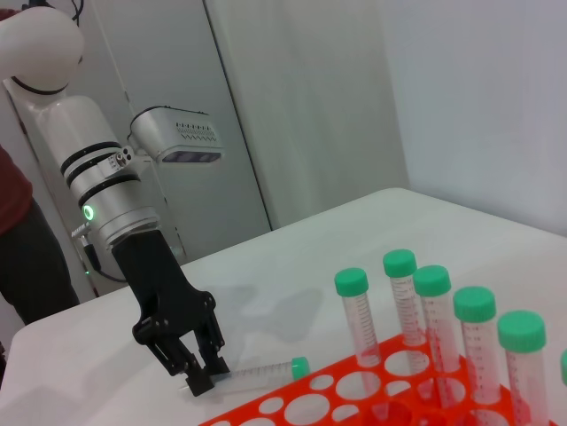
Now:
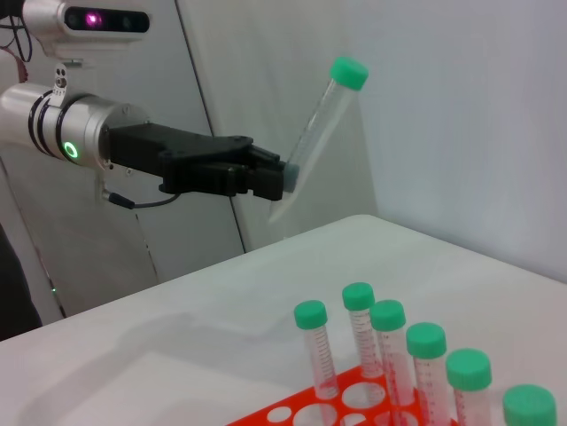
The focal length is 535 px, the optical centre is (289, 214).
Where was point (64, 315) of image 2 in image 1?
[98, 296]
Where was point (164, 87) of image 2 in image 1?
[187, 67]
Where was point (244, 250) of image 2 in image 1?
[271, 228]
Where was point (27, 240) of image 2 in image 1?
[60, 224]
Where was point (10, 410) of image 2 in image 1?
[52, 384]
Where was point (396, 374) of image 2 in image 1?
[441, 341]
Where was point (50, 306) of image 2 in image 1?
[84, 287]
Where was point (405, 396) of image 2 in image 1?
[450, 363]
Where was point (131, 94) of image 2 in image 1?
[155, 76]
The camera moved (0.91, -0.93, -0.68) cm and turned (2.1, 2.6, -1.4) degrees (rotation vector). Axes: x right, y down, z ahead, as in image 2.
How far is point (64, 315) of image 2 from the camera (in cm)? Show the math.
In image 1: (98, 296)
Lens distortion: small
Corrected for the turn = (98, 296) rotated by (-2.1, -2.6, 1.4) degrees = (67, 313)
Shift in x = 67 - 64 = 3 px, too small to triangulate
Depth ~ 225.7 cm
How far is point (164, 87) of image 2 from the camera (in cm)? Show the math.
In image 1: (187, 67)
Lens distortion: small
Corrected for the turn = (187, 67) rotated by (-2.1, -2.6, 1.4) degrees = (166, 84)
Shift in y = 84 - 87 = -3 px, too small to triangulate
Depth ~ 214.0 cm
